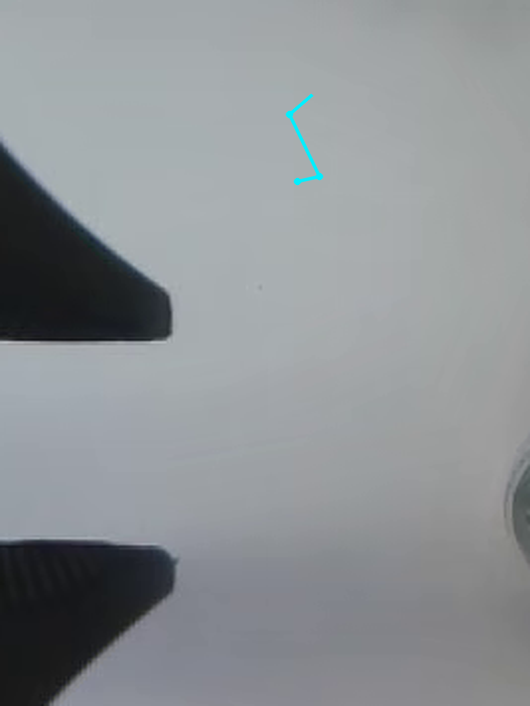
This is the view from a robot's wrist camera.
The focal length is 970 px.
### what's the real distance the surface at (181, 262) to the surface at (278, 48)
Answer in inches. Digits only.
3.6

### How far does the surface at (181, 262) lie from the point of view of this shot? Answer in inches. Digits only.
15.5

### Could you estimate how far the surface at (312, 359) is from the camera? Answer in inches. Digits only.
15.4

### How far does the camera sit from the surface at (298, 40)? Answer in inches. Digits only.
15.6

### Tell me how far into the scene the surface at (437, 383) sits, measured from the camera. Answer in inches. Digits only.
15.3

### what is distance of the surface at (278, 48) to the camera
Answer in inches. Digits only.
15.6

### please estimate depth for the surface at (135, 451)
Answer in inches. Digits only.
15.5

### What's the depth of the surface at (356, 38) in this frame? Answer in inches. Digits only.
15.5

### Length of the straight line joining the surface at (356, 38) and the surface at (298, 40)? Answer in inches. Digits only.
0.9

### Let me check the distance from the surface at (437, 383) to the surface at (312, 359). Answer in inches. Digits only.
2.0

